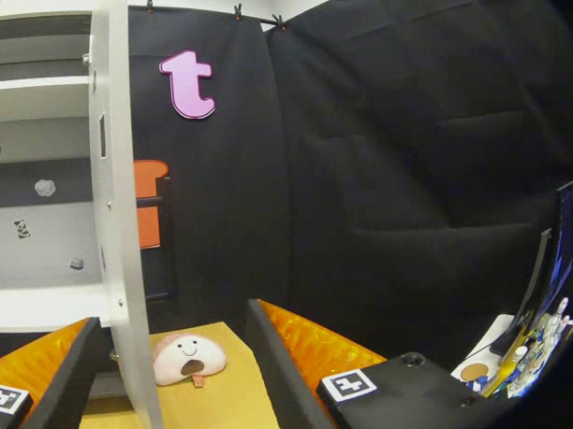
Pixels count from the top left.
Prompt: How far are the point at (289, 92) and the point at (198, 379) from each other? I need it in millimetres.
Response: Roughly 450 millimeters.

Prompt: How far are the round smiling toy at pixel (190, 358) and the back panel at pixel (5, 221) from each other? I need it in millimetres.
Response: Roughly 231 millimeters.

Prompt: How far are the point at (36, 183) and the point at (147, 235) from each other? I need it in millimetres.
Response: Roughly 167 millimeters.

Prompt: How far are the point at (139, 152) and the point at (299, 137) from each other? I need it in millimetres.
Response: Roughly 236 millimeters.

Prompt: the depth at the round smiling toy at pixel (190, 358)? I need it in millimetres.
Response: It's about 255 millimeters away.

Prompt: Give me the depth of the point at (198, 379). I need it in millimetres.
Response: Roughly 257 millimeters from the viewpoint.

